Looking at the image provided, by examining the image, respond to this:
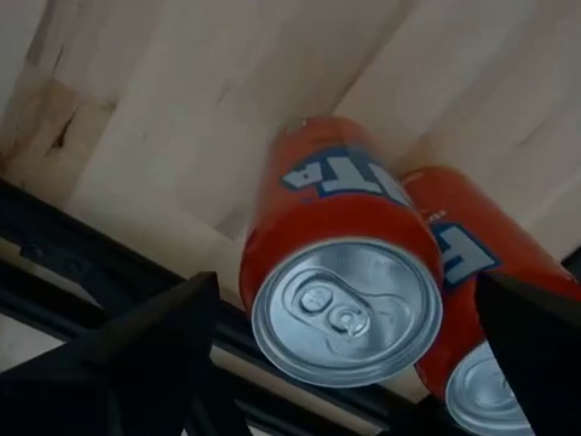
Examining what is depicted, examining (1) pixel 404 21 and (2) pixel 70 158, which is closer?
(1) pixel 404 21

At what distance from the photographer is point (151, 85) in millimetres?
205

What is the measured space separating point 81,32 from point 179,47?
0.047m

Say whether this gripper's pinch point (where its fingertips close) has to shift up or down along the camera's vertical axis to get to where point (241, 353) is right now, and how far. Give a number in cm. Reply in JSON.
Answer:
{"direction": "down", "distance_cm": 7.1}

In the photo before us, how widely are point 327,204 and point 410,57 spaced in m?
0.126

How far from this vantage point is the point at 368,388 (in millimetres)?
300

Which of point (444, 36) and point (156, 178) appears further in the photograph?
point (156, 178)

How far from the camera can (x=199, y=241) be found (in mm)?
247

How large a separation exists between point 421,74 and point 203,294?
6.56 inches

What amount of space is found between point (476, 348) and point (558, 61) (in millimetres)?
165

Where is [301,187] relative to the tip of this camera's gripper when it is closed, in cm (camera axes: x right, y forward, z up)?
(-1.1, 1.5, 3.0)

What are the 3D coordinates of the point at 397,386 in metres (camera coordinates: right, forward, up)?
(0.085, 0.305, -0.134)

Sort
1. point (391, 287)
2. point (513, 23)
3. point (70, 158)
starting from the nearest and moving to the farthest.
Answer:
point (391, 287) → point (513, 23) → point (70, 158)

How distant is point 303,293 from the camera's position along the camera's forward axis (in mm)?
109

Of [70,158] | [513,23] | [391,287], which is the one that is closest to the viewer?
[391,287]

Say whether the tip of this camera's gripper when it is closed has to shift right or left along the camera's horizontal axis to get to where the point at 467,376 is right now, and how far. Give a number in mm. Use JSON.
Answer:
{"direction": "right", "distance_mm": 44}

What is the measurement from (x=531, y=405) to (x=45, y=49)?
0.795 feet

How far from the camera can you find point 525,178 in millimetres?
226

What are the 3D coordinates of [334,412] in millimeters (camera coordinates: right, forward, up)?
(36, 312, -157)

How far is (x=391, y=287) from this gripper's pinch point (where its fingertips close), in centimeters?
1.4

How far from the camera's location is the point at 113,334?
71mm

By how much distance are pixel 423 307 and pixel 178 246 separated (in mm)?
174

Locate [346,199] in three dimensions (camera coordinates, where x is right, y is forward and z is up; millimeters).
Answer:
(16, 112, 5)

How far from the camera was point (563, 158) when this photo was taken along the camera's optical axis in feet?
0.722

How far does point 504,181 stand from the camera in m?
0.227

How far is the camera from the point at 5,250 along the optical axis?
0.795ft

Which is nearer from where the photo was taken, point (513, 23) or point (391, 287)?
point (391, 287)
